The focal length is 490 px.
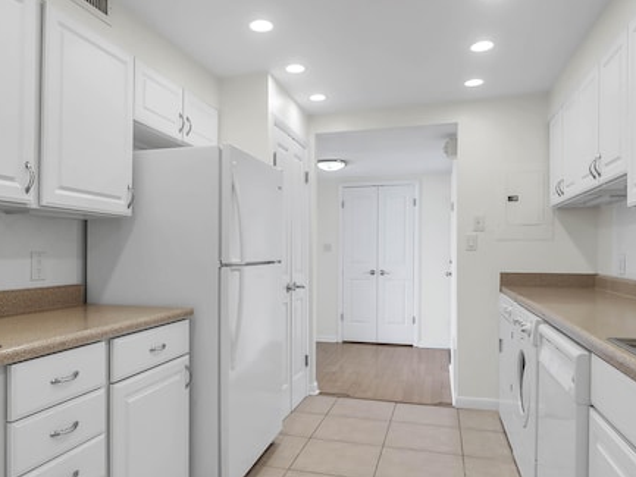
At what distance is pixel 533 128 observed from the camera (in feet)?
12.8

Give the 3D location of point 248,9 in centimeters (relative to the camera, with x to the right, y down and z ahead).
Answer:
(-36, -118, 248)

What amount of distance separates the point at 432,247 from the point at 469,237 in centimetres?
258

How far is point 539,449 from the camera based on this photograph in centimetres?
207

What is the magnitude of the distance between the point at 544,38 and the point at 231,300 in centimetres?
234

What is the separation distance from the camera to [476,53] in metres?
3.10

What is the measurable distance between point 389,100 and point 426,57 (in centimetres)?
85

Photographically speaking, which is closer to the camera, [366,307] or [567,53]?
[567,53]

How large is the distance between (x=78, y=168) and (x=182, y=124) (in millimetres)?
993

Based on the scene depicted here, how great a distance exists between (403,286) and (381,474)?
13.4 feet

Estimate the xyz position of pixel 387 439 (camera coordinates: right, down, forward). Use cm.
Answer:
(44, 129, 316)

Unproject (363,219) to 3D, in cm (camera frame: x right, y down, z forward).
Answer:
(61, -26, 671)

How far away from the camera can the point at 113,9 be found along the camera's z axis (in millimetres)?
2356

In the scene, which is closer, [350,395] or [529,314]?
[529,314]

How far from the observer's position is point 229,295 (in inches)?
89.3

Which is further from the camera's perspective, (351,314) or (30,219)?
(351,314)

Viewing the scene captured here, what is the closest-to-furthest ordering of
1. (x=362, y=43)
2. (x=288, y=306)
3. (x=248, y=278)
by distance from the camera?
(x=248, y=278) → (x=362, y=43) → (x=288, y=306)

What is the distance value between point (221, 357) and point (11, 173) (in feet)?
3.84

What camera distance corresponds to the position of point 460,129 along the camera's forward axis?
402 cm

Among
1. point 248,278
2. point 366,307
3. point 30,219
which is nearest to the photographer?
point 30,219

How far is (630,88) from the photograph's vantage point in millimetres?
2129

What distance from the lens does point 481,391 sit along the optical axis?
3.90 metres

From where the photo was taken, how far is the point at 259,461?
2763 mm
